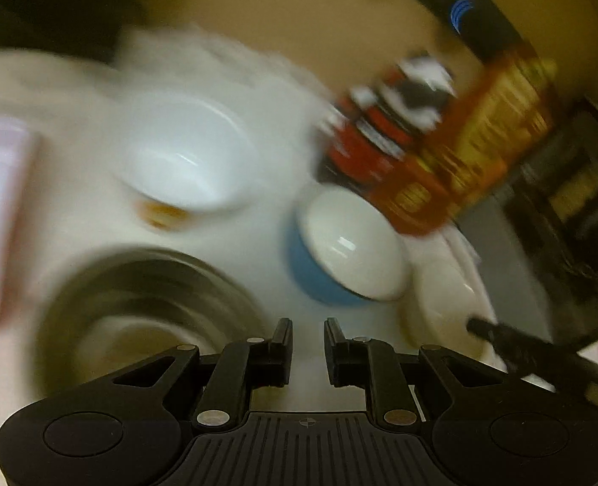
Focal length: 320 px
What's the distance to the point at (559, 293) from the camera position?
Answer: 37.3 cm
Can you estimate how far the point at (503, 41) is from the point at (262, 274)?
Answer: 49.4 cm
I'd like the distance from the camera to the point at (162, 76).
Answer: 33.4 cm
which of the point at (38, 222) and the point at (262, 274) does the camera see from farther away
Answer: the point at (262, 274)
